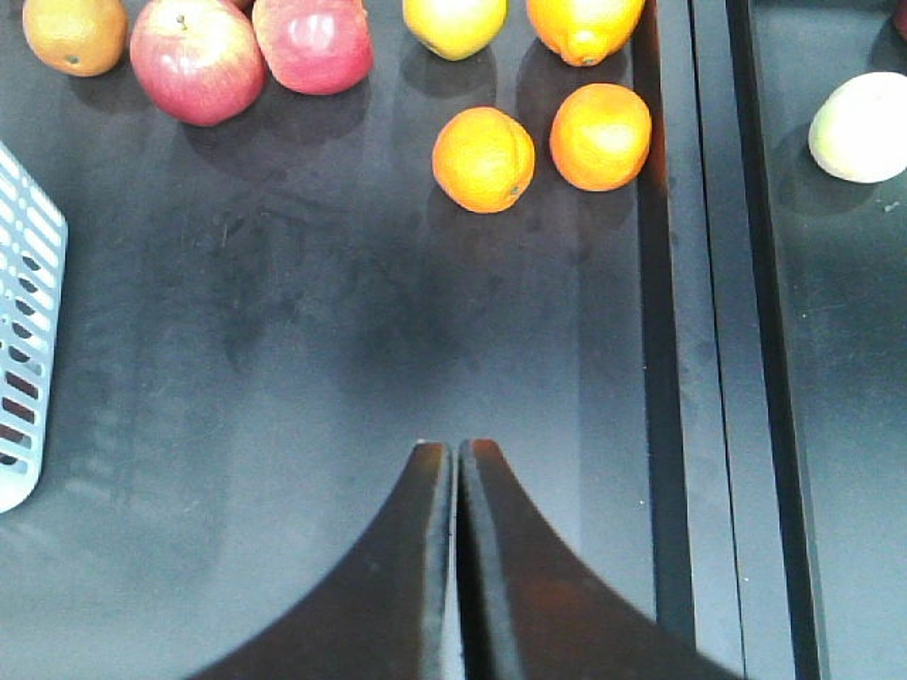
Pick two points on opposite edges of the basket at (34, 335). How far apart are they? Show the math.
Physical size ≈ 20.1 cm
Edge pixels: (34, 183), (34, 488)
Apparent size = 488 - 183 = 305 px
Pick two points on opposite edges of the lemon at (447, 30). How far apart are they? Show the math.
Physical size ≈ 7.1 cm
Edge pixels: (410, 30), (499, 30)
Apparent size = 499 - 410 = 89 px
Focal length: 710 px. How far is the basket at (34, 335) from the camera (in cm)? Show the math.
Distance = focal length * physical size / apparent size = 710 * 20.1 / 305 = 46.8 cm
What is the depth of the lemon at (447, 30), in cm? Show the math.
Distance = focal length * physical size / apparent size = 710 * 7.1 / 89 = 56.6 cm
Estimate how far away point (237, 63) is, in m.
0.52
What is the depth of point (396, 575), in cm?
7.7
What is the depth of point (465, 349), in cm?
50.5
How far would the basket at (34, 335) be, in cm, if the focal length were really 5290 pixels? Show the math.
Distance = focal length * physical size / apparent size = 5290 * 20.1 / 305 = 348.6 cm
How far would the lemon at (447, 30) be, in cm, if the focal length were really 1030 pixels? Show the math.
Distance = focal length * physical size / apparent size = 1030 * 7.1 / 89 = 82.2 cm
